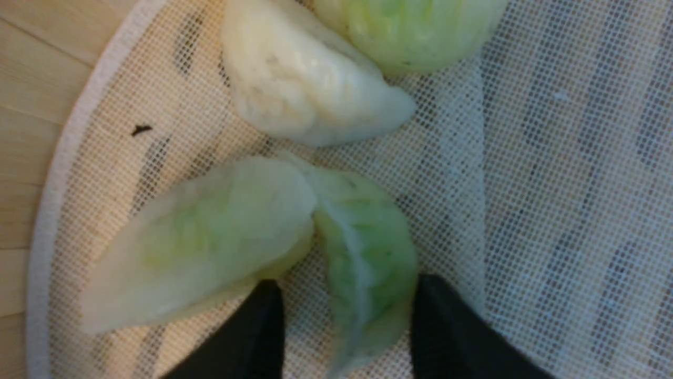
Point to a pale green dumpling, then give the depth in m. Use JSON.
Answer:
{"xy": [210, 237], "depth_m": 0.100}

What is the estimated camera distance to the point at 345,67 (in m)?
0.103

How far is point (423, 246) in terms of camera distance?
0.117m

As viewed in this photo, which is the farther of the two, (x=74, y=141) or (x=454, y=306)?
(x=74, y=141)

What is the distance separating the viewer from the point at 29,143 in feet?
0.379

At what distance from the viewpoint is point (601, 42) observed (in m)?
0.115

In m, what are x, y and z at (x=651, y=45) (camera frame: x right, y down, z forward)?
(0.075, -0.036, 0.114)

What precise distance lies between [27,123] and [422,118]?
0.095 metres

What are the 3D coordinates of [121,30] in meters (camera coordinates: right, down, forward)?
(-0.058, -0.044, 0.127)

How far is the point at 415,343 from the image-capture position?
112mm

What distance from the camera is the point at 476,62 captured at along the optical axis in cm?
11.8

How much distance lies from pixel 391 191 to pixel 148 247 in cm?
5.8

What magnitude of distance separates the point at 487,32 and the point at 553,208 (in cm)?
4.5

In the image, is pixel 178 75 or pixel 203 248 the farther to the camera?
pixel 178 75

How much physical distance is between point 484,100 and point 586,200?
0.111ft

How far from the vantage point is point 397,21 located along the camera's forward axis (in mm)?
102

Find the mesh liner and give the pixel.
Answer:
(552,185)

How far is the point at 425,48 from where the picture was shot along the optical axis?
0.351 feet
